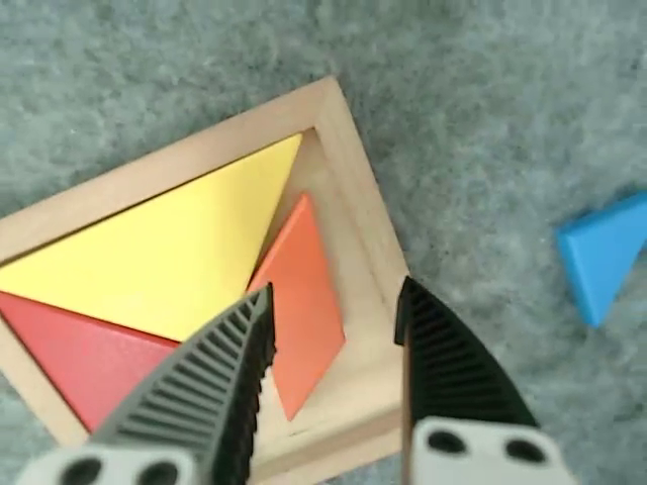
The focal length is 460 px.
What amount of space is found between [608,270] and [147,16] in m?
0.142

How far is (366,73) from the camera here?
0.391ft

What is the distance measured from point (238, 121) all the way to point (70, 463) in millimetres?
79

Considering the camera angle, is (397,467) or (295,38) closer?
(295,38)

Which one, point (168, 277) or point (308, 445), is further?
point (308, 445)

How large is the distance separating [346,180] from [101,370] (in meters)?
0.089

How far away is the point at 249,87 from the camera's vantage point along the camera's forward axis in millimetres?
119

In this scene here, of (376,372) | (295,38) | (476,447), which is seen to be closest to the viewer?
(476,447)

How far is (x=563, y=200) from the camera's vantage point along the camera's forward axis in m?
0.134

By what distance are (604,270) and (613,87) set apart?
0.051 meters

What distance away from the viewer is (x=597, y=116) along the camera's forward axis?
125mm

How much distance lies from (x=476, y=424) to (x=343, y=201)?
0.065 metres

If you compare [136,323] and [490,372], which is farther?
[136,323]

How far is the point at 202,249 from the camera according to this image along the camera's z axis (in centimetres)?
12.4

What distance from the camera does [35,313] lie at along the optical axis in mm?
126

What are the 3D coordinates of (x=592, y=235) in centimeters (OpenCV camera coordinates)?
(7.9, 0.0, 13.0)

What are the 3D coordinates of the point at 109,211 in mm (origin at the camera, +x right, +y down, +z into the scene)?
(-53, -7, 119)

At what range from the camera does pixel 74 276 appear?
124 millimetres

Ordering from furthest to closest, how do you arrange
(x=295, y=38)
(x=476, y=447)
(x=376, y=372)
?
(x=376, y=372), (x=295, y=38), (x=476, y=447)

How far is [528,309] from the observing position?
0.144 metres

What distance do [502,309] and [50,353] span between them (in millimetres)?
135

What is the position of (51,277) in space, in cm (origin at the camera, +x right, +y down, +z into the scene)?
(-7.0, 1.1, 12.3)

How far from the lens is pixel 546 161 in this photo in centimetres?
12.9
